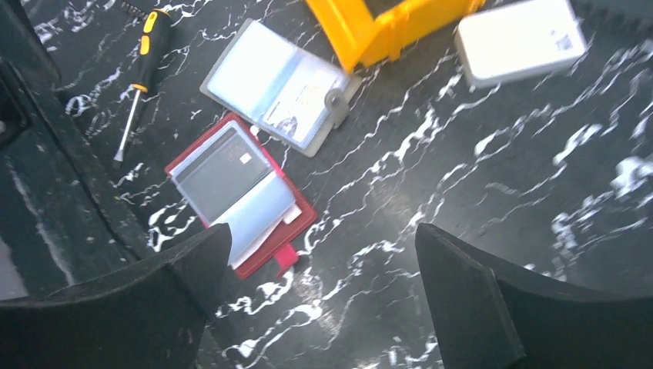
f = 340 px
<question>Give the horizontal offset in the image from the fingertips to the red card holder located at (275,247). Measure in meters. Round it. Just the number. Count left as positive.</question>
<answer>+0.04</answer>
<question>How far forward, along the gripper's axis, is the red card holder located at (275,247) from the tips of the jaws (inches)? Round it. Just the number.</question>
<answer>4</answer>
